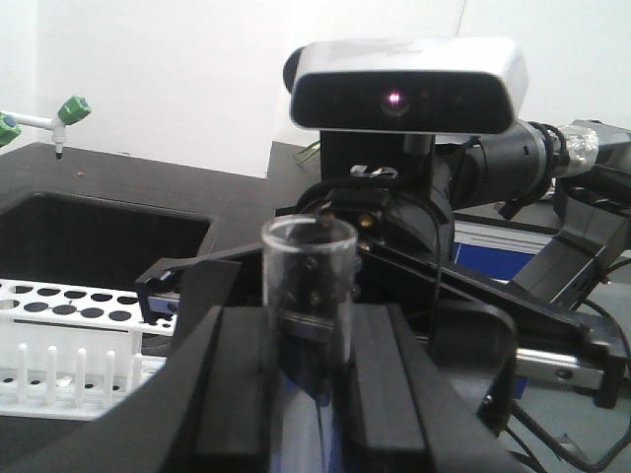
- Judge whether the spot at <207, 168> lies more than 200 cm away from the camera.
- no
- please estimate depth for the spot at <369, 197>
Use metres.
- Seen from the camera, the spot at <369, 197> lies at a depth of 0.204 m.
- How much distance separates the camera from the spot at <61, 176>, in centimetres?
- Seen from the camera, the spot at <61, 176> lies at a depth of 121.6 cm.
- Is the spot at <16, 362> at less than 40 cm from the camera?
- no
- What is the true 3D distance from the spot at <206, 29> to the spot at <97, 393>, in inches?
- The spot at <206, 29> and the spot at <97, 393> are 45.9 in apart.
